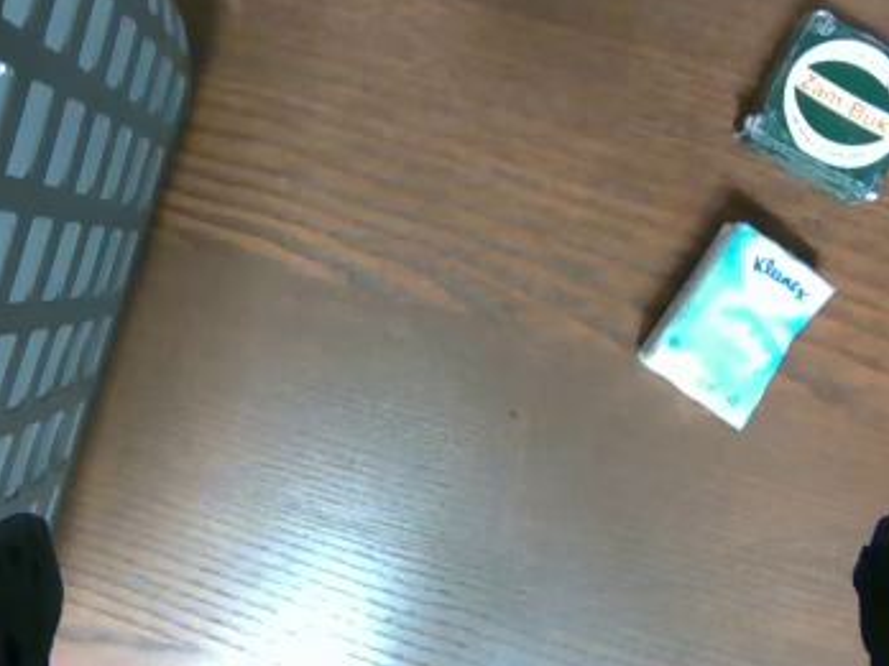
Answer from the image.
if the hand moves 10 centimetres straight ahead, does it still fall short of the mint wipes pack yes
if the hand moves 58 centimetres straight ahead, does it still fall short of the dark green round-labelled Zam-Buk tin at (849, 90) no
Relative to the hand, does the mint wipes pack fall on the left or right? That's right.
How far should you strafe to line up with the dark green round-labelled Zam-Buk tin? About 17 centimetres right.
